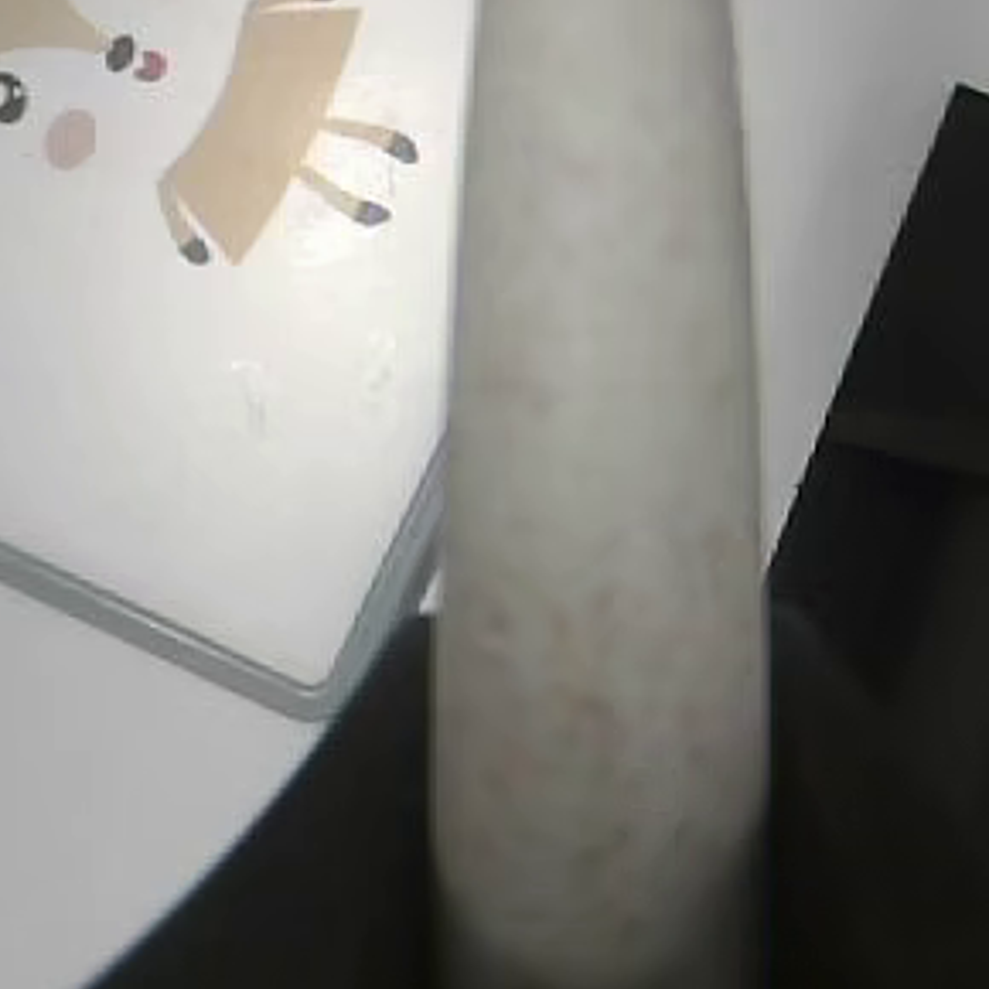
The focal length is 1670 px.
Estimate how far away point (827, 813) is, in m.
0.088
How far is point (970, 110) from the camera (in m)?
0.368
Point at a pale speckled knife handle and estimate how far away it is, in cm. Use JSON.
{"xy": [601, 618], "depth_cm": 9.0}
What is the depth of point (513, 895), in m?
0.090
